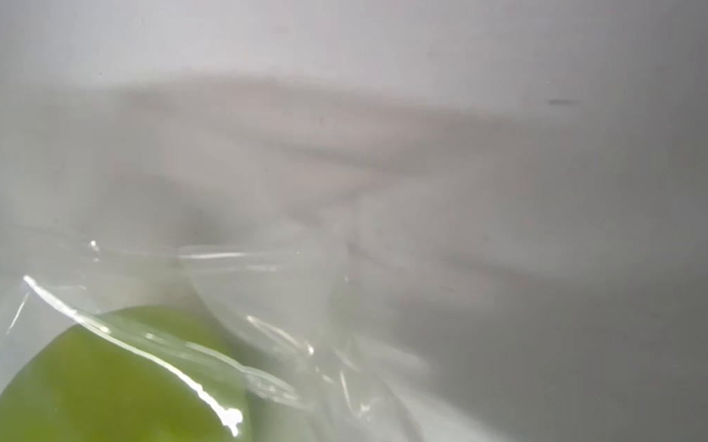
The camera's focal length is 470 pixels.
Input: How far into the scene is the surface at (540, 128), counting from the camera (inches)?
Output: 3.4 inches.
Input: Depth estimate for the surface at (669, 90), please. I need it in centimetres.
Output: 7.7 centimetres.
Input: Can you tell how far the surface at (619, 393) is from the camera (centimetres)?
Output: 9.1 centimetres.
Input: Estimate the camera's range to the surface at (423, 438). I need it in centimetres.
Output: 11.5 centimetres.
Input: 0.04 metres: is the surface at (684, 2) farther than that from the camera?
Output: Yes.
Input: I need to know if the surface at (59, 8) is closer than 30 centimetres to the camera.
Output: Yes.
